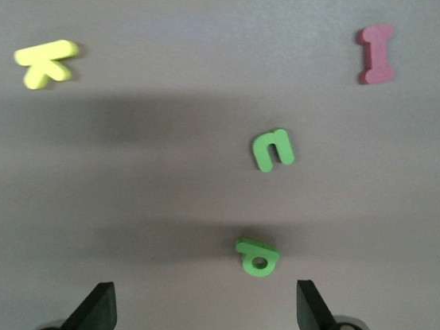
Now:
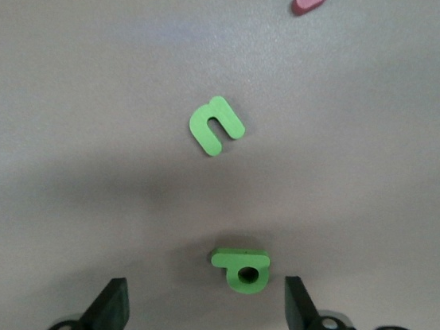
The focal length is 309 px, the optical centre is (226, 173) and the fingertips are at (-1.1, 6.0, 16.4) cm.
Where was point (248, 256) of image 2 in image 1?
[263, 250]
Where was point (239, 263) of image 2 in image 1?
[255, 253]
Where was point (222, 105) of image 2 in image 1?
[283, 137]
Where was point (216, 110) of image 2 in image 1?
[277, 140]
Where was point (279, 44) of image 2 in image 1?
[341, 102]
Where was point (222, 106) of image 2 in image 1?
[282, 138]
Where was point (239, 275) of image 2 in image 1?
[252, 261]
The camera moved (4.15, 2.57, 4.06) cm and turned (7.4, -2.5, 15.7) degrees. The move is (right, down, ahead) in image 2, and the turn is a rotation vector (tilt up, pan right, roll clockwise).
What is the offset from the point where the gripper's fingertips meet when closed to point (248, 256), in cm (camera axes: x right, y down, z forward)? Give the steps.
Same point in image 1: (263, 250)
Lens distortion: small
Corrected for the turn = (263, 250) rotated by (-7.4, 2.5, -15.7) degrees = (304, 279)
Shift in x = 304 - 248 = 56 px
Pixels from centre = 304 - 226 = 78 px
Depth = (focal length · move right - pixels from centre · move ahead) / shift = (309 · 4.15 - 78 · 4.06) / 56 = (1282.35 - 316.68) / 56 = 965.67 / 56 = 17.2 cm
Right of the camera = (x - centre x) · depth / focal length = (248 - 226) · 17.2 / 309 = 1.2 cm
Down from the camera = (y - centre y) · depth / focal length = (256 - 173) · 17.2 / 309 = 4.6 cm
Offset = (right, down, depth) - fingertips = (1.2, 4.6, 17.2) - (-1.1, 6.0, 16.4) = (2.3, -1.4, 0.8) cm
Between the fingers? maybe
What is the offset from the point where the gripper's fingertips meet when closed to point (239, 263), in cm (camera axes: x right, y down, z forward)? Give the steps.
Same point in image 1: (255, 253)
Lens distortion: small
Corrected for the turn = (255, 253) rotated by (-7.4, 2.5, -15.7) degrees = (297, 284)
Shift in x = 297 - 239 = 58 px
Pixels from centre = 297 - 226 = 71 px
Depth = (focal length · move right - pixels from centre · move ahead) / shift = (309 · 4.15 - 71 · 4.06) / 58 = (1282.35 - 288.26) / 58 = 994.09 / 58 = 17.1 cm
Right of the camera = (x - centre x) · depth / focal length = (239 - 226) · 17.1 / 309 = 0.7 cm
Down from the camera = (y - centre y) · depth / focal length = (263 - 173) · 17.1 / 309 = 5.0 cm
Offset = (right, down, depth) - fingertips = (0.7, 5.0, 17.1) - (-1.1, 6.0, 16.4) = (1.8, -1.0, 0.7) cm
Between the fingers? maybe
